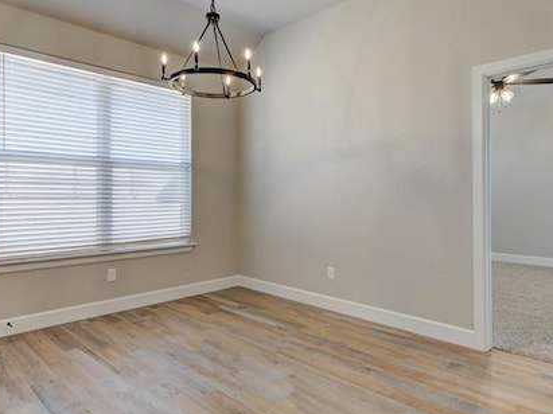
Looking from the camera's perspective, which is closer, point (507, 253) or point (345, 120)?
point (345, 120)

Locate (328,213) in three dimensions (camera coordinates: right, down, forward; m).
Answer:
(0.55, 0.06, 4.12)

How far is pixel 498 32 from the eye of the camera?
2.91 meters

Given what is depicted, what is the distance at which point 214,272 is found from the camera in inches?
195

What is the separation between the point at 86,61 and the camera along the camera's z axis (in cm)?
386

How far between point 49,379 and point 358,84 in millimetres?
3434

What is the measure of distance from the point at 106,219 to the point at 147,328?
1.21 meters

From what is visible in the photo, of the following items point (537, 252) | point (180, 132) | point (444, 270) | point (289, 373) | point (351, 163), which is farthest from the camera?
point (537, 252)

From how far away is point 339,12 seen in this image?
3.94m

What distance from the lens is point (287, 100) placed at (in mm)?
4509

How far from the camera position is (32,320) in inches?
141

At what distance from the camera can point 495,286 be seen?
16.7 ft

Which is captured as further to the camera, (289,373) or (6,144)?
(6,144)

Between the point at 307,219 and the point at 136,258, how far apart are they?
6.12 feet

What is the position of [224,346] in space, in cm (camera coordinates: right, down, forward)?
(-41, 110, 319)

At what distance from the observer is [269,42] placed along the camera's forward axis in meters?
4.69

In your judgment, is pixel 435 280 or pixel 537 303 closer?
pixel 435 280

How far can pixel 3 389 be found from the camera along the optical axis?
8.29ft

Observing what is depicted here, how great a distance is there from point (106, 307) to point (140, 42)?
2.75 meters

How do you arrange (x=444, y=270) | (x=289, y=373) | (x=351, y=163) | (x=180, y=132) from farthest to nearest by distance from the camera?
(x=180, y=132)
(x=351, y=163)
(x=444, y=270)
(x=289, y=373)

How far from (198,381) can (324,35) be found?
3.41 meters

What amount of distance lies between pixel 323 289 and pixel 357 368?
145cm

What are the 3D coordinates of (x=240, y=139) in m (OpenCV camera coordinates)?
(-0.46, -0.87, 5.10)
